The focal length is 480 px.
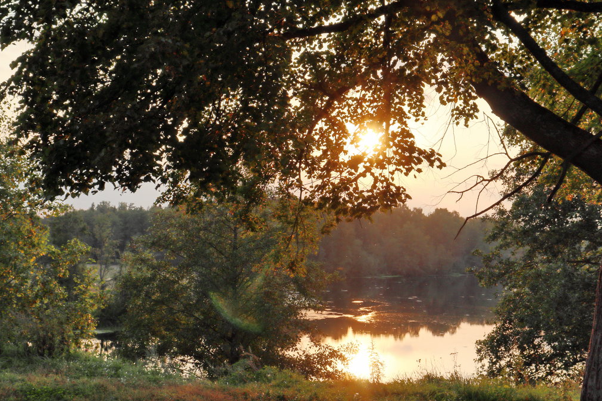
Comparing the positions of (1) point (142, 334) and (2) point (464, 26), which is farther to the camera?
(1) point (142, 334)

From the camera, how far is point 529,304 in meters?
16.5

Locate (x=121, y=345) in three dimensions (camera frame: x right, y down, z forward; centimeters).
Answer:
(-878, 712, 2384)

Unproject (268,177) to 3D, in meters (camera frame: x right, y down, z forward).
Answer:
(-0.56, -0.40, 8.43)

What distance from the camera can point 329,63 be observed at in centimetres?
809

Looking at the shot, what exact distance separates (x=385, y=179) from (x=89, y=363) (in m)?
9.02

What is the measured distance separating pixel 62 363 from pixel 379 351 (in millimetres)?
18692

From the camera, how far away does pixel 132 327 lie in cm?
2188

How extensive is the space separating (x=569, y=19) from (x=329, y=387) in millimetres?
7900

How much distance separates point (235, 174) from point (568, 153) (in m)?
4.63

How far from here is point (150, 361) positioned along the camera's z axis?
1625cm

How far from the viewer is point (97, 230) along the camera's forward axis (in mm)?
65910

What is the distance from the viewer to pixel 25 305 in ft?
51.4

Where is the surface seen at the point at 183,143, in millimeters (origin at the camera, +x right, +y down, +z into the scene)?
(-1310, -637, 5456)

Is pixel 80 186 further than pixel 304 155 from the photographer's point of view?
No

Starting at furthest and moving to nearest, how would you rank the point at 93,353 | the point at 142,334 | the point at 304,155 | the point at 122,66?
the point at 142,334
the point at 93,353
the point at 304,155
the point at 122,66

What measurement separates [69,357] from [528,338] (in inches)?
592

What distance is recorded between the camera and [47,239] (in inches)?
706

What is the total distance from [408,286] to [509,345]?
5009cm

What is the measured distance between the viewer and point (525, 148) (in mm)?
12068

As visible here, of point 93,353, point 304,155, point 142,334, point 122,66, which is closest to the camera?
point 122,66

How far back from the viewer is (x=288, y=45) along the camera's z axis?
6.41m
